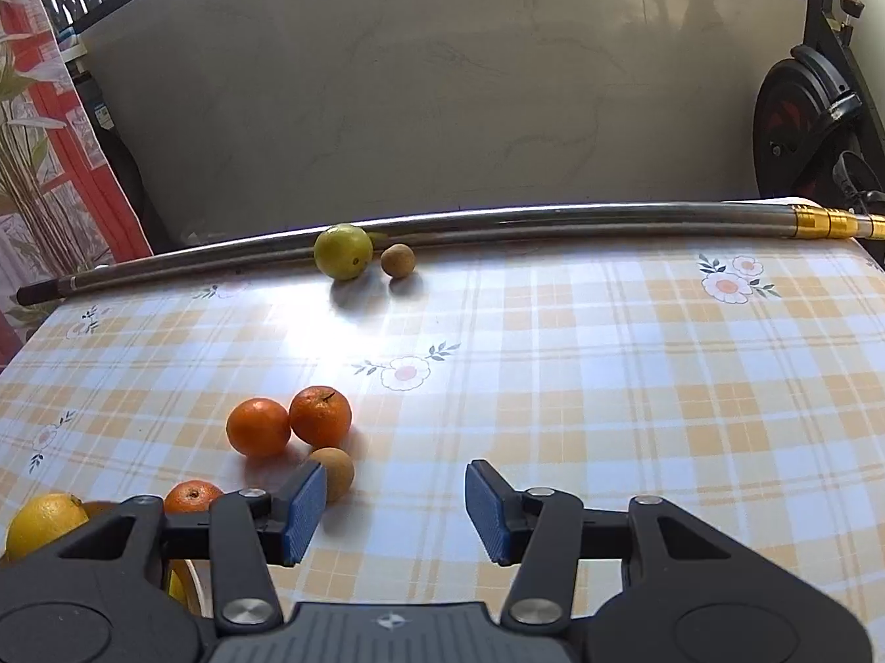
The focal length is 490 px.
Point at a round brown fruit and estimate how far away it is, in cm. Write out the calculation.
Position in the image: (337, 460)
Edges: (326, 448), (344, 495)
Span in the image = √((344 − 326)² + (495 − 448)²) = 50 px
True span ≈ 2.6 cm
Depth = focal length × true span ÷ span in the image = 490 × 2.6 ÷ 50 = 25.5 cm
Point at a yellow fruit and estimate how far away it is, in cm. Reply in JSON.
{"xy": [49, 516], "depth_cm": 21.0}
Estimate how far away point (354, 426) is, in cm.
28.5
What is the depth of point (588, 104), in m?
1.133
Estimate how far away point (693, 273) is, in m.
0.309
